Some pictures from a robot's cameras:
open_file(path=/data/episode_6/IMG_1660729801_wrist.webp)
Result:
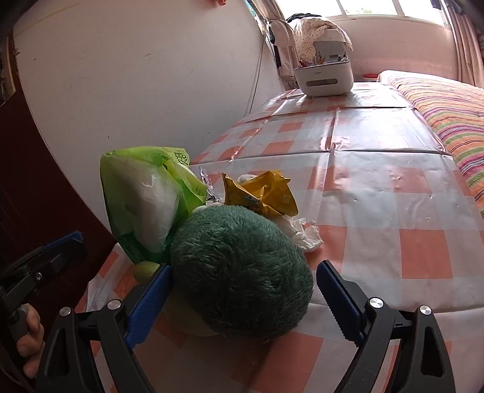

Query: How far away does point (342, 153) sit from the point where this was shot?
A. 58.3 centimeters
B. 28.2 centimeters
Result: B.
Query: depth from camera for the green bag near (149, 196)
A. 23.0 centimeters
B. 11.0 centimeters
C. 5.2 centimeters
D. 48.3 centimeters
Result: B.
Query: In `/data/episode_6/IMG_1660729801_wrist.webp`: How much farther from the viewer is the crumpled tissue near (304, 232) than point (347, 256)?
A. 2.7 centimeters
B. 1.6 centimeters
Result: A.
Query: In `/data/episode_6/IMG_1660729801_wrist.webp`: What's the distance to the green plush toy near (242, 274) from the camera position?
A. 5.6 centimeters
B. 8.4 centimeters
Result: B.
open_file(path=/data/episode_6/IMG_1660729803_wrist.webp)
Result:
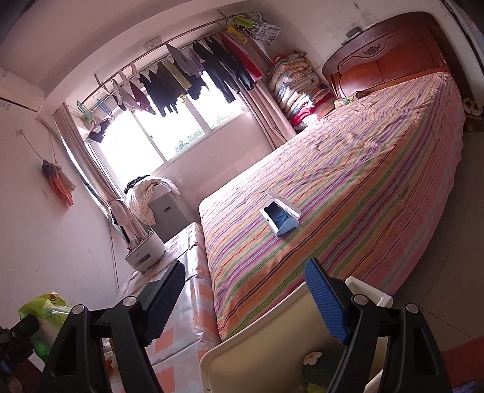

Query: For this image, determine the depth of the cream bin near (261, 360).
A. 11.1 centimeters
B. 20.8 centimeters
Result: B.
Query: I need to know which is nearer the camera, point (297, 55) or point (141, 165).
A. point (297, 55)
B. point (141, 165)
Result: A.
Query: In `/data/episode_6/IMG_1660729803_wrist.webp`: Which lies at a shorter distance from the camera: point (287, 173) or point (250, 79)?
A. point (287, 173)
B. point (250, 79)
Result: A.
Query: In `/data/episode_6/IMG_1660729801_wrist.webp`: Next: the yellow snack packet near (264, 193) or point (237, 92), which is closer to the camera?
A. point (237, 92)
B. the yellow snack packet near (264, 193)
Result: B.
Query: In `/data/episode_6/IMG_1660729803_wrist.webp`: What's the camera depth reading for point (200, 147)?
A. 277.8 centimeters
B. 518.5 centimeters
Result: A.
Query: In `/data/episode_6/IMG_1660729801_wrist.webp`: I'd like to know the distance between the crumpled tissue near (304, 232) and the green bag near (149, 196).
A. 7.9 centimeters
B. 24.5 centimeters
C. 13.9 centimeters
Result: C.
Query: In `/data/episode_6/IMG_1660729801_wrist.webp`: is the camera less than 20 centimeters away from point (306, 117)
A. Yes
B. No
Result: B.
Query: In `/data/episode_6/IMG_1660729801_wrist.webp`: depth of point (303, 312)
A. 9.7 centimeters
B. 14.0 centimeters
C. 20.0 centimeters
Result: A.
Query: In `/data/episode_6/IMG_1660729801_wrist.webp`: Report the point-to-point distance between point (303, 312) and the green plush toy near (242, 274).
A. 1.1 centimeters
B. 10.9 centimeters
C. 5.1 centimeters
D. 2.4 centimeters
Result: C.
